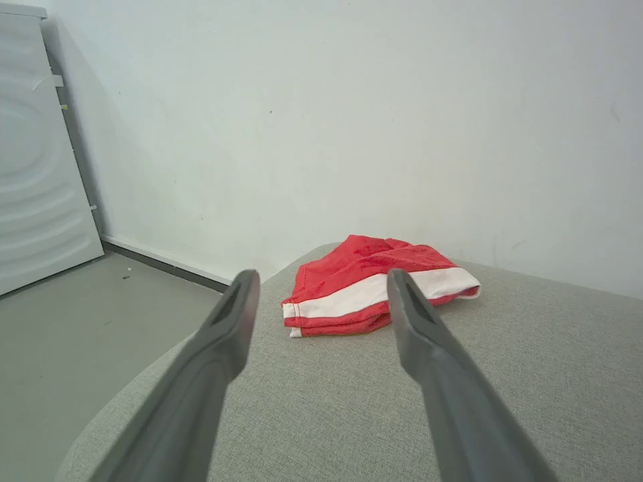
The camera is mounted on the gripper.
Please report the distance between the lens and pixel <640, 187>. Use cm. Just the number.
46.3
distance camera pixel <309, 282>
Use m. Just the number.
0.414
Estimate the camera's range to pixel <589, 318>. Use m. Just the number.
0.342
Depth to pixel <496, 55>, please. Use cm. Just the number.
49.9
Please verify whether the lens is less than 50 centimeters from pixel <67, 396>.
no
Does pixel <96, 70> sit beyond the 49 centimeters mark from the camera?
yes
